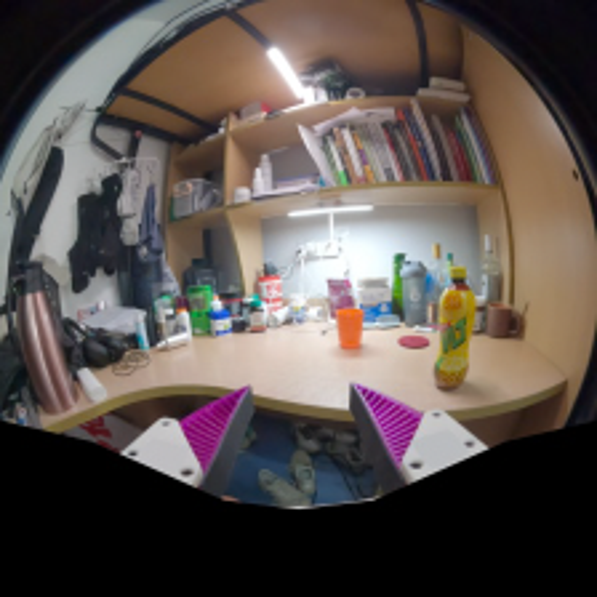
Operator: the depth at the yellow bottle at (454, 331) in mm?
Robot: about 303 mm
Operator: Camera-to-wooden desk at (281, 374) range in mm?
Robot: about 465 mm
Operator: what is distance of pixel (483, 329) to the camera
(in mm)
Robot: about 554 mm
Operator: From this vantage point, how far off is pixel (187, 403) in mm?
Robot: about 1299 mm
